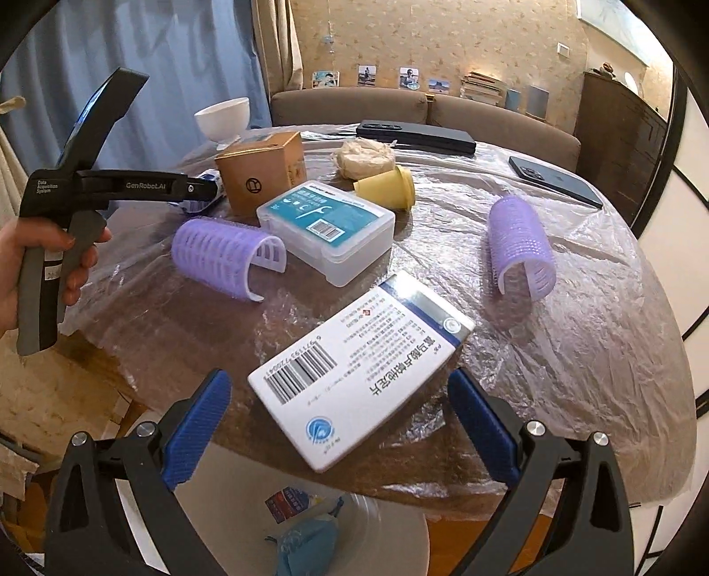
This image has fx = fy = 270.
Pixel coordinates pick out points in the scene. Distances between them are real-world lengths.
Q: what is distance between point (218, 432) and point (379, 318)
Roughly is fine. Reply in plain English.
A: I'd say 9 cm.
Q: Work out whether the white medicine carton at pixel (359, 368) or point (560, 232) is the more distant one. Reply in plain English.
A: Point (560, 232) is farther.
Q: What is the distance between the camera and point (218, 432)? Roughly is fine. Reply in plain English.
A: 11 cm, roughly.
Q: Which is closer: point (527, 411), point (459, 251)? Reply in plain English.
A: Point (527, 411) is closer to the camera.
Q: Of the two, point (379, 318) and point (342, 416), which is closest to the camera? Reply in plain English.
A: It looks like point (342, 416) is nearer.
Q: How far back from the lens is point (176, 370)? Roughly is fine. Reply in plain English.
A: Approximately 13 cm.
